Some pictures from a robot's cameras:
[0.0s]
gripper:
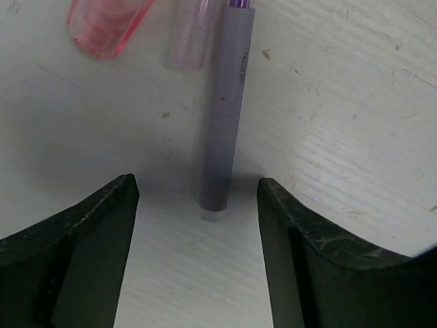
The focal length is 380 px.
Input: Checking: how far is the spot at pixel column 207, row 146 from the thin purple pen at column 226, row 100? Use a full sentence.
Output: Measured point to point, the spot at pixel column 207, row 146 and the thin purple pen at column 226, row 100 are 20 mm apart.
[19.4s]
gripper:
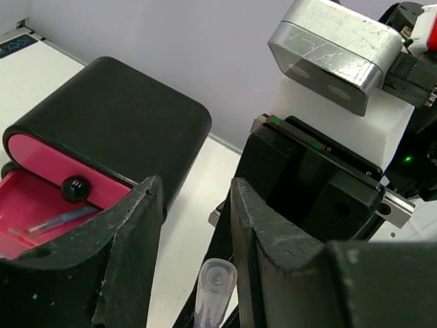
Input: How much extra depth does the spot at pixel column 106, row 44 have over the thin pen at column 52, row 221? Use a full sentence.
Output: Along the optical axis, the spot at pixel column 106, row 44 is offset behind the thin pen at column 52, row 221 by 366 mm.
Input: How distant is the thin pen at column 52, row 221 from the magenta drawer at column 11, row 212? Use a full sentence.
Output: The Euclidean distance from the magenta drawer at column 11, row 212 to the thin pen at column 52, row 221 measures 48 mm.
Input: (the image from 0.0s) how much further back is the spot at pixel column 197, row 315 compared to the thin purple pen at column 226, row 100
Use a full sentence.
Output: Compared with the thin purple pen at column 226, row 100, the spot at pixel column 197, row 315 is farther from the lens by 53 mm.
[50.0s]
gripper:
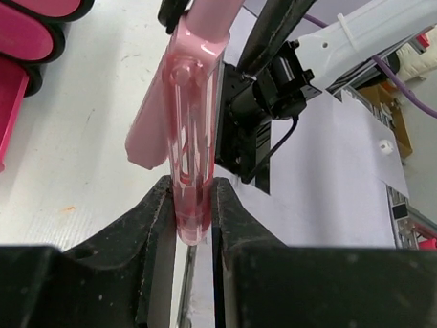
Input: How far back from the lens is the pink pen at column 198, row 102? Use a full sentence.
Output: From where the picture was taken, the pink pen at column 198, row 102 is about 90 mm away.
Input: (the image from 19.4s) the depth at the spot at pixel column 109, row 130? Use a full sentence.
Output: The spot at pixel column 109, row 130 has a depth from the camera of 424 mm.
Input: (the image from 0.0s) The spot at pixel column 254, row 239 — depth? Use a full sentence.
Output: Along the camera's viewing axis, the spot at pixel column 254, row 239 is 165 mm out.
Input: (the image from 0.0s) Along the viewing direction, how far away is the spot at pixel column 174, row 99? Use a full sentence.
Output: The estimated depth of the spot at pixel column 174, row 99 from the camera is 138 mm.
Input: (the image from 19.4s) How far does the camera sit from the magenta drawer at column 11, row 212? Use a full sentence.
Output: The magenta drawer at column 11, row 212 sits 427 mm from the camera.
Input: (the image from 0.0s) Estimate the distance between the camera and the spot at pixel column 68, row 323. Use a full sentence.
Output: The spot at pixel column 68, row 323 appears at a camera distance of 85 mm.
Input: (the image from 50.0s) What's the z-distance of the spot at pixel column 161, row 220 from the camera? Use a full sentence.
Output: Along the camera's viewing axis, the spot at pixel column 161, row 220 is 98 mm out.
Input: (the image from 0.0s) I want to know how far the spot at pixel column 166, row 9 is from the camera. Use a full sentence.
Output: The distance from the camera to the spot at pixel column 166, row 9 is 125 mm.
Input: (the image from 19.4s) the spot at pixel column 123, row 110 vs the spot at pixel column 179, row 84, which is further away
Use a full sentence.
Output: For the spot at pixel column 123, row 110 versus the spot at pixel column 179, row 84, the deeper object is the spot at pixel column 179, row 84.
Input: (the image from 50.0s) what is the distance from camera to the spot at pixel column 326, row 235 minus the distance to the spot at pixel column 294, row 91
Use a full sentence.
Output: Measured from the camera, the spot at pixel column 326, row 235 sits behind the spot at pixel column 294, row 91 by 154 mm.
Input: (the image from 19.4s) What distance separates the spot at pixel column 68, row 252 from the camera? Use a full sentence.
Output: The spot at pixel column 68, row 252 lies at roughly 76 mm from the camera.
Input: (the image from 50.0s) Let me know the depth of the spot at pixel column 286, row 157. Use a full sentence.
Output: In camera coordinates, the spot at pixel column 286, row 157 has a depth of 646 mm.
